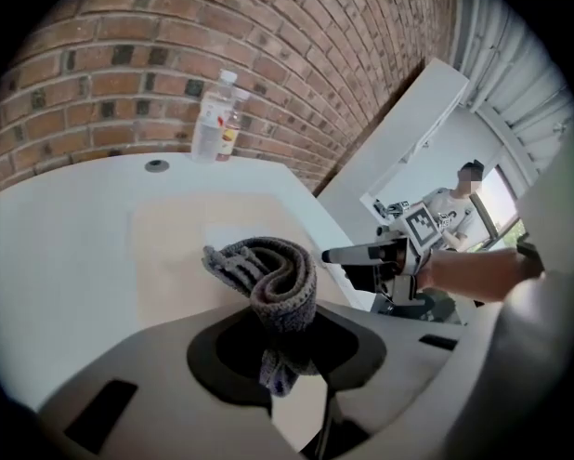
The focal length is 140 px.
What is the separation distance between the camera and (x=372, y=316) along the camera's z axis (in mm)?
65

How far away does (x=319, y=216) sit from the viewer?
0.46 metres

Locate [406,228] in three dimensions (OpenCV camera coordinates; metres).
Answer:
(0.176, -0.003, 0.172)

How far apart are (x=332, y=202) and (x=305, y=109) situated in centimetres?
69.9

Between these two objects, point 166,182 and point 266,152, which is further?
point 266,152

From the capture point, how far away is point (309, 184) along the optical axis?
1002mm

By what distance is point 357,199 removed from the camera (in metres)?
0.91

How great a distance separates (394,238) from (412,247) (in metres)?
0.03

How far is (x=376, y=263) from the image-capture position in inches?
7.16

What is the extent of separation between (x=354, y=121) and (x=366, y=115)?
0.394 ft

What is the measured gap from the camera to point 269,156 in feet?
1.82

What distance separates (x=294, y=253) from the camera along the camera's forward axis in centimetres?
9.4

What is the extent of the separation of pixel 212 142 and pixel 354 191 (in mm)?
900

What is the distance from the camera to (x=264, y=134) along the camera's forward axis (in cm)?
44.8

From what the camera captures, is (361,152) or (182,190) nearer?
(182,190)

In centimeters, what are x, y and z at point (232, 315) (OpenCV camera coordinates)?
(-3.3, 5.2, 7.4)

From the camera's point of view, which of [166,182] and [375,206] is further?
[375,206]
